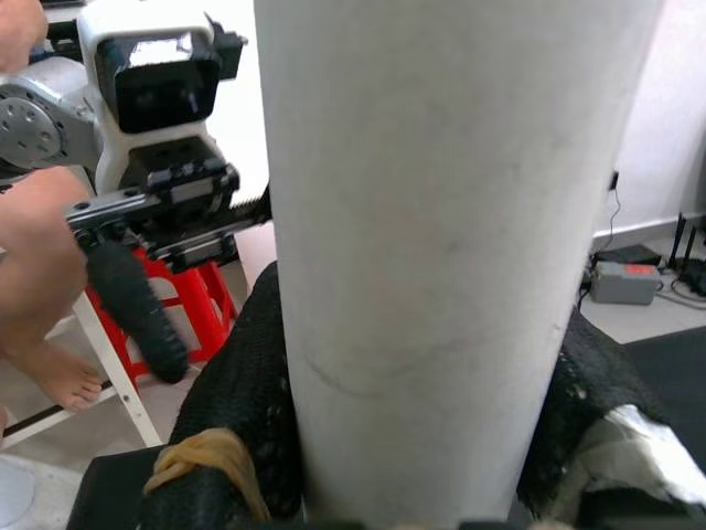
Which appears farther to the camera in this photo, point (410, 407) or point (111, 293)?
point (111, 293)

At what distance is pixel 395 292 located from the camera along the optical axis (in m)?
0.053

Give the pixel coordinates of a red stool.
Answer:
(211,310)

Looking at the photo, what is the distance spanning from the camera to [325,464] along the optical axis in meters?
0.061

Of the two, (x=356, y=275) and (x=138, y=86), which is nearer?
(x=356, y=275)

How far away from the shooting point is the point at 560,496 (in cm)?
6.2

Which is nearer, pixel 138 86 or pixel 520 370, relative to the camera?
pixel 520 370

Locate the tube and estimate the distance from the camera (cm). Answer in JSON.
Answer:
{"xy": [452, 221], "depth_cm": 4.9}

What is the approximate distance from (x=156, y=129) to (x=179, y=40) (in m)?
0.040

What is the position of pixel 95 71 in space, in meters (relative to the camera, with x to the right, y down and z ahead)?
(-0.098, -0.072, 0.168)

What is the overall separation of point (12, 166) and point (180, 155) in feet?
0.515

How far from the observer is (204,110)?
0.196 metres

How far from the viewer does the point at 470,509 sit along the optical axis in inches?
2.45

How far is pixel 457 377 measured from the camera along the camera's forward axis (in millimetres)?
53

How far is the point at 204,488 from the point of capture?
55 millimetres

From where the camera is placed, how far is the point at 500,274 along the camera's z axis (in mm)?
52

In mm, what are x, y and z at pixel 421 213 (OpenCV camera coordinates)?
(7, -5, 49)

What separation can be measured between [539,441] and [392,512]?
2.3cm

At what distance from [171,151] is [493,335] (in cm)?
17.6
